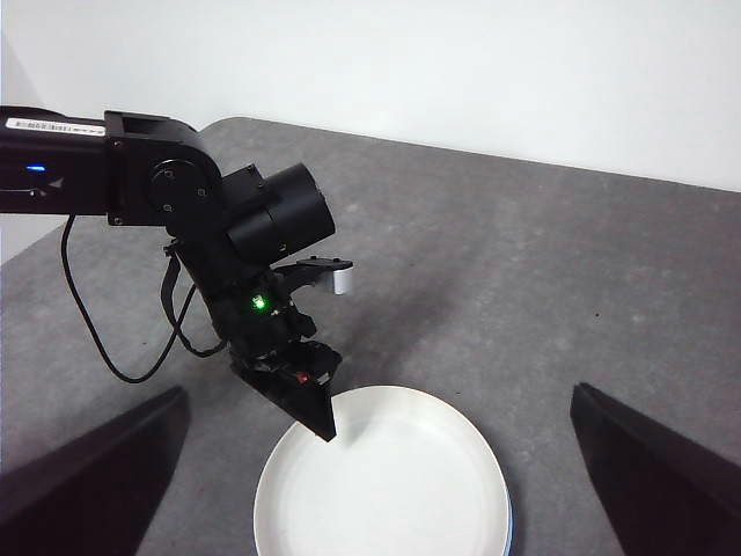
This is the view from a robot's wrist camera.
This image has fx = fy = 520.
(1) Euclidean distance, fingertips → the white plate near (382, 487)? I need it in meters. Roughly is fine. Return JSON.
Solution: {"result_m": 0.36}
